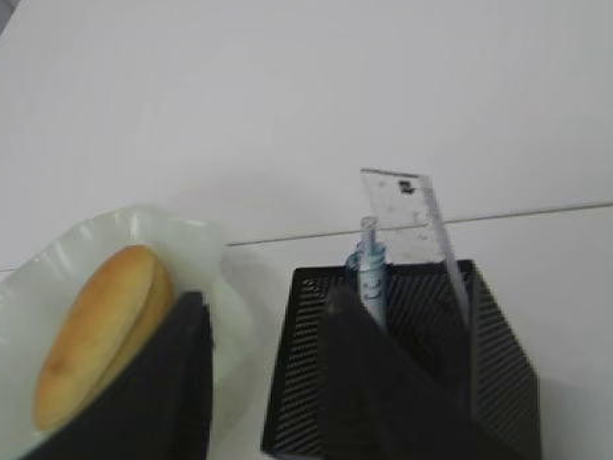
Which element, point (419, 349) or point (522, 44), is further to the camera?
point (522, 44)

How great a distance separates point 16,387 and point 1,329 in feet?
0.13

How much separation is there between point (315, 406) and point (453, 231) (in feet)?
0.51

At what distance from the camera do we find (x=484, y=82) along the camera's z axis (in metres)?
0.43

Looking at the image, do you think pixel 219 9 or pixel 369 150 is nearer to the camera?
pixel 369 150

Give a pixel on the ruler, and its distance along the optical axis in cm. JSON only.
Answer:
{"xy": [413, 228], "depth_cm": 23.0}

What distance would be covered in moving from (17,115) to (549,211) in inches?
24.06

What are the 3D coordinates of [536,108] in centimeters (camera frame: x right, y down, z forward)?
(13.9, -7.5, 40.1)

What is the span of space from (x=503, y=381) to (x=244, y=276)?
0.690ft

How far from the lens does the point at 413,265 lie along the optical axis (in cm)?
24.5

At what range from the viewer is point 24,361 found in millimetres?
444

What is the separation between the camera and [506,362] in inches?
10.58

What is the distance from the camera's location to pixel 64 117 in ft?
2.23

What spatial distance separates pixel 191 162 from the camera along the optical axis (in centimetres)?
53.2

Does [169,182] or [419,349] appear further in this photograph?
[169,182]

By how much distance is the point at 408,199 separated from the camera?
223mm

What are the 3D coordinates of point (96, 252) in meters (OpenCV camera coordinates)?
(-0.147, 0.016, 0.451)

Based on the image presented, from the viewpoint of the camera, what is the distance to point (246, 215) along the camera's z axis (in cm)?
46.8
